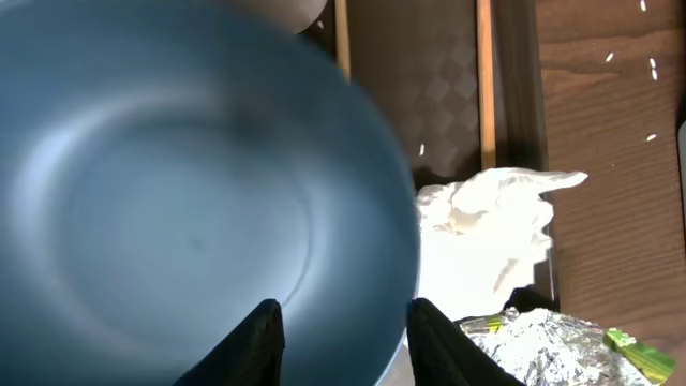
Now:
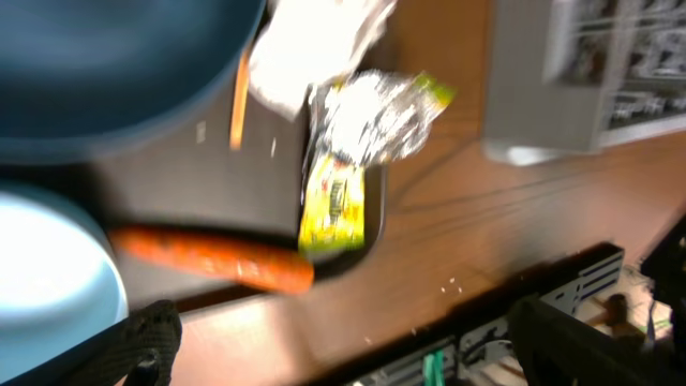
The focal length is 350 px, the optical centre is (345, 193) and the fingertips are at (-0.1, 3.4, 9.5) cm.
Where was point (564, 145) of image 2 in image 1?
out of view
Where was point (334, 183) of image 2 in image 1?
out of view
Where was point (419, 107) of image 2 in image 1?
[615, 371]
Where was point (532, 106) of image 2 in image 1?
out of view
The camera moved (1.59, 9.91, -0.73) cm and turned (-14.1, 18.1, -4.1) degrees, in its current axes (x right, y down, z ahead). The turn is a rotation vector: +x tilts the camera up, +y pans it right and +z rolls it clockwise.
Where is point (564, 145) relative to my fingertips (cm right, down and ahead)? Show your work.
In image 1: out of view, so can't triangulate
Depth by eye ≈ 25.8 cm
Right of the camera ≈ 16.4 cm
Down from the camera ≈ -3.6 cm
Offset = (right, down, depth) - fingertips = (16.4, -3.6, 25.8) - (-0.1, 3.4, 9.5) = (16.5, -7.0, 16.3) cm
Between the fingers? no
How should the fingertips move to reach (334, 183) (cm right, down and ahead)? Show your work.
In image 1: out of view, so can't triangulate
Depth by eye ≈ 26.0 cm
Right of the camera = (x - centre x) * depth / focal length = (334 - 345) * 26.0 / 350 = -0.8 cm
Down from the camera = (y - centre y) * depth / focal length = (183 - 193) * 26.0 / 350 = -0.7 cm
Offset = (right, down, depth) - fingertips = (-0.8, -0.7, 26.0) - (-0.1, 3.4, 9.5) = (-0.7, -4.1, 16.5) cm
Between the fingers? no
